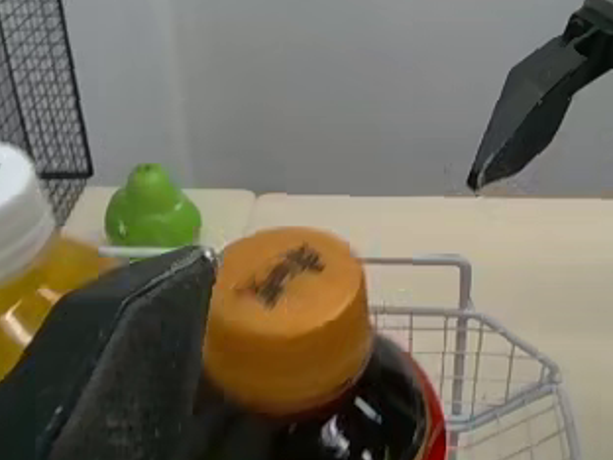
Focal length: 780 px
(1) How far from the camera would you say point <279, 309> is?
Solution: About 13.4 centimeters.
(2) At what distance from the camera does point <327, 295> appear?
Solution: About 13.6 centimeters.
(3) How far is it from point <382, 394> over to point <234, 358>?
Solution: About 3.5 centimeters.
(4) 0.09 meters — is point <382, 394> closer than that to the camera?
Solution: No.
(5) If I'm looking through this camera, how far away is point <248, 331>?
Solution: About 13.2 centimeters.
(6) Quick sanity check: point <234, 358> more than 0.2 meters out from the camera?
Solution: No.
